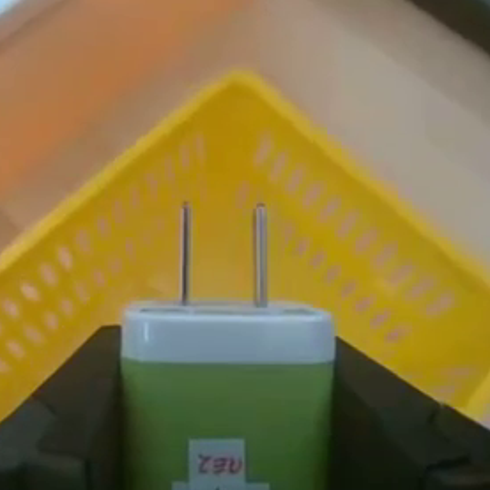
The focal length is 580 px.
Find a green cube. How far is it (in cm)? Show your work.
Location: (223, 423)
Endpoints: (124, 439), (329, 439)
Size in the image = 329 - 124 = 205 px
Physical size ≈ 3.0 cm
Distance from the camera = focal length · physical size / size in the image = 580 · 3.0 / 205 = 8.5 cm
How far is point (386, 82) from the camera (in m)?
0.249
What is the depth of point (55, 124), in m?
0.232
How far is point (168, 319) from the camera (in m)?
0.083
